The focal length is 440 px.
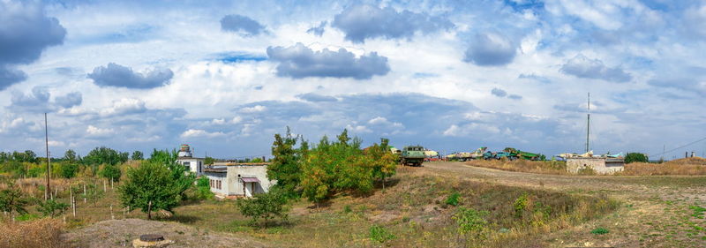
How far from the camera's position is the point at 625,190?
2705 centimetres

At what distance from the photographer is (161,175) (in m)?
37.3

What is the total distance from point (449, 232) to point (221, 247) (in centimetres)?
1240

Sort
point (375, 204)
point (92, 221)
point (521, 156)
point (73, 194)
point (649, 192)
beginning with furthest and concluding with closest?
point (521, 156), point (73, 194), point (375, 204), point (92, 221), point (649, 192)

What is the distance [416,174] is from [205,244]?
27.9 m

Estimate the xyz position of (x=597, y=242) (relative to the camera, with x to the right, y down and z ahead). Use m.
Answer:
(8.94, 4.33, 16.06)

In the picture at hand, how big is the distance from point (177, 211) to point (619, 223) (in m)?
38.3

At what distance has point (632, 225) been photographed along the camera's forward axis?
17.4 meters

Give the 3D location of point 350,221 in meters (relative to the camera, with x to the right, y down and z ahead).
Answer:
(-0.17, 7.58, 34.25)

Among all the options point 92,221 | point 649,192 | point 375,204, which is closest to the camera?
point 649,192

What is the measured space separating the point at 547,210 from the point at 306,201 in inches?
1169

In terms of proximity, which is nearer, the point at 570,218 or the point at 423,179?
the point at 570,218

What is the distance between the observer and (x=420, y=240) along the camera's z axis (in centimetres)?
2412

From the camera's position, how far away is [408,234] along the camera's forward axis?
1056 inches

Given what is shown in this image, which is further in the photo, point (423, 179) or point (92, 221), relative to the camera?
point (423, 179)

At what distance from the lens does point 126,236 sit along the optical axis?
922 inches

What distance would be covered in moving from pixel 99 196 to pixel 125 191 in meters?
23.0

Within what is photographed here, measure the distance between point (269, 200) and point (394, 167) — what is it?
15.0 metres

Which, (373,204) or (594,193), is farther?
(373,204)

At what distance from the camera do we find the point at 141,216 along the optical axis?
1537 inches

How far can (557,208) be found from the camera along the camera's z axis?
23.8 metres

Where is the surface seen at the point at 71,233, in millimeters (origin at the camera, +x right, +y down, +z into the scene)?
(-15522, 6043, 24219)

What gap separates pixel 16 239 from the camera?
812 inches
